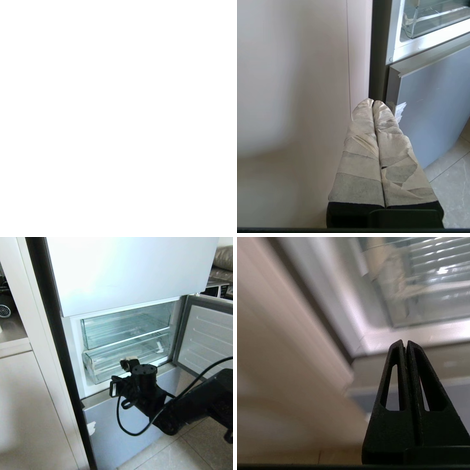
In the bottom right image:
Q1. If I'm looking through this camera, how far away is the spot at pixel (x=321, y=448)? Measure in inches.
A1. 37.6 inches

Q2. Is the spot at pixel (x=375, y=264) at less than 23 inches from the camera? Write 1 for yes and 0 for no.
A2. 1

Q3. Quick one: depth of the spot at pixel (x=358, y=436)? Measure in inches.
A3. 31.0 inches

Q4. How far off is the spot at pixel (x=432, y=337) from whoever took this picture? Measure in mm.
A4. 317 millimeters

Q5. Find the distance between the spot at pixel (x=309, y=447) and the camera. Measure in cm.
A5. 94.3 centimeters

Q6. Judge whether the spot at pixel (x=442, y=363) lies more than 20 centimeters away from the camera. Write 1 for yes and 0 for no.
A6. 1

